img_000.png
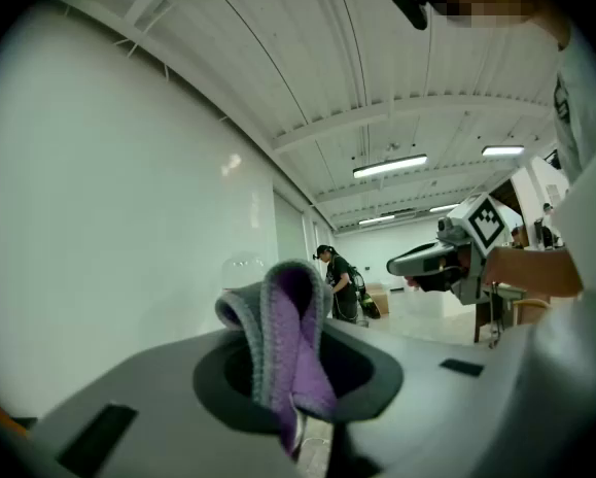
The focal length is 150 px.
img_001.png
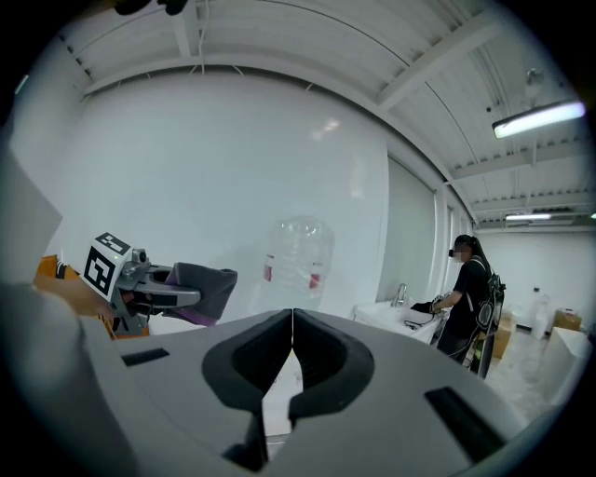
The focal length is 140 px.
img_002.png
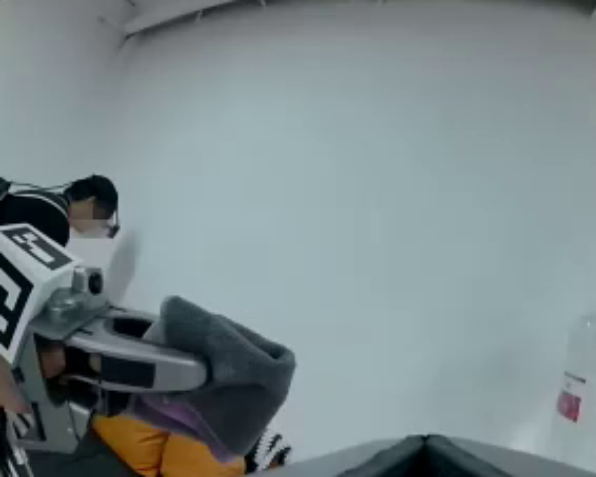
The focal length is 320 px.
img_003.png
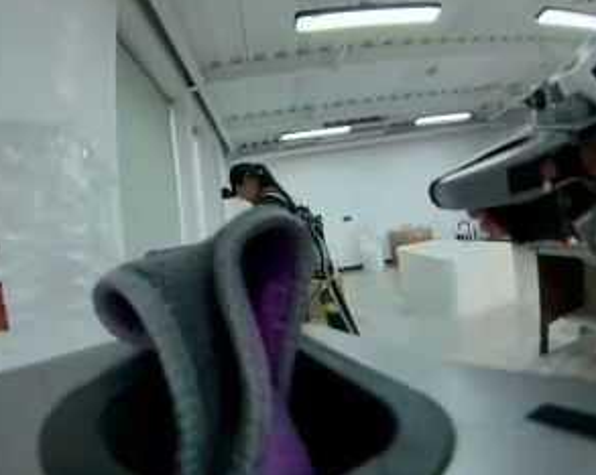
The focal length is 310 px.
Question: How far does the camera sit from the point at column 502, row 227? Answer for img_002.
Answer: I'd say 0.892 metres.

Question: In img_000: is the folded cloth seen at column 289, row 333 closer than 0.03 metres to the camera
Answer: No

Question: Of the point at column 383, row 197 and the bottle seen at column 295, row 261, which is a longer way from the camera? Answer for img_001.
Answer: Farther: the point at column 383, row 197

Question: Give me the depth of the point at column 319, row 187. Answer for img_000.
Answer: Close to 3.194 metres.

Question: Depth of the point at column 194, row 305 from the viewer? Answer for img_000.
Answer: That's 0.762 metres.

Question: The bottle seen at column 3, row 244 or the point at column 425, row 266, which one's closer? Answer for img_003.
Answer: The bottle seen at column 3, row 244 is nearer.

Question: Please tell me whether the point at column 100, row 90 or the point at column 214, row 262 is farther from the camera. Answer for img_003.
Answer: That's the point at column 100, row 90.

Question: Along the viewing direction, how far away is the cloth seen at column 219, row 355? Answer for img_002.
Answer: I'd estimate 0.248 metres.

